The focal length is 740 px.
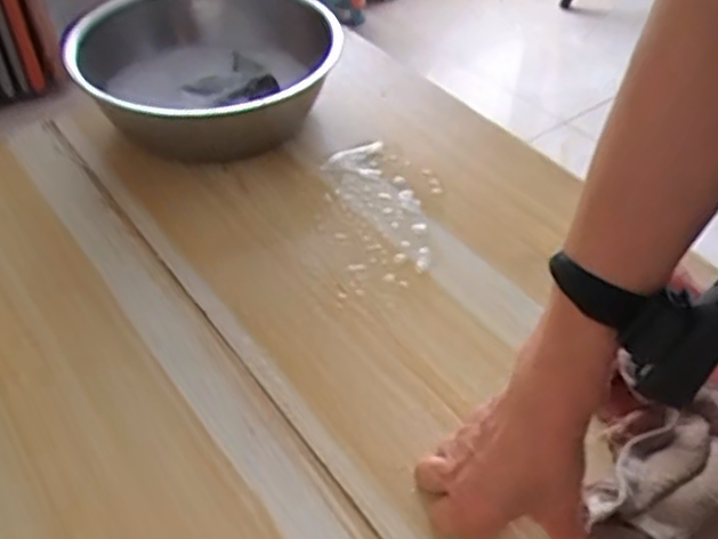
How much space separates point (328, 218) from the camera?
2.317 feet

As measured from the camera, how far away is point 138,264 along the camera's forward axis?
26.18 inches

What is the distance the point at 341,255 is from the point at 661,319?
347 millimetres

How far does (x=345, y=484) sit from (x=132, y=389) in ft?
0.597

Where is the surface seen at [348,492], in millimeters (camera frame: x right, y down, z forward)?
(-7, 153, 506)

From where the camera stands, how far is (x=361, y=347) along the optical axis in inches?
23.67

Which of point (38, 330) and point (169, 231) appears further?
point (169, 231)

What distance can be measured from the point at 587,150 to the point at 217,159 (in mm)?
1109

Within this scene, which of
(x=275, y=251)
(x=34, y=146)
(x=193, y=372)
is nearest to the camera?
(x=193, y=372)

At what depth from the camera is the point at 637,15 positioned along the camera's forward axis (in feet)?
7.926

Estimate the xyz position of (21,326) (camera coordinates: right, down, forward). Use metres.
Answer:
(-0.281, 0.047, 0.611)

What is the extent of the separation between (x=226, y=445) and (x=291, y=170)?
32.9 centimetres

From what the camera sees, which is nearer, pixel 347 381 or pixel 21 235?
pixel 347 381

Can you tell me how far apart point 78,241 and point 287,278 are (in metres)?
0.206

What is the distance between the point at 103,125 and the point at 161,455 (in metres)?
0.505

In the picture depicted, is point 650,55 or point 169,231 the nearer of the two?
point 650,55

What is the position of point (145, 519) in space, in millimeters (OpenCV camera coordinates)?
(-144, 168, 495)

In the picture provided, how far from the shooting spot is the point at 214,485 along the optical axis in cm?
51.4

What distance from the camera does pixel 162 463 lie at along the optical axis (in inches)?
20.57

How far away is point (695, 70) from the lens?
32.1cm

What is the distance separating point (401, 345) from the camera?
60.2 centimetres

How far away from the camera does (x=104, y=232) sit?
705 mm

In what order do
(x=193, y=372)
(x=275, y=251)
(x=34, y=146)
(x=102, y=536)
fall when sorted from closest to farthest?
(x=102, y=536)
(x=193, y=372)
(x=275, y=251)
(x=34, y=146)
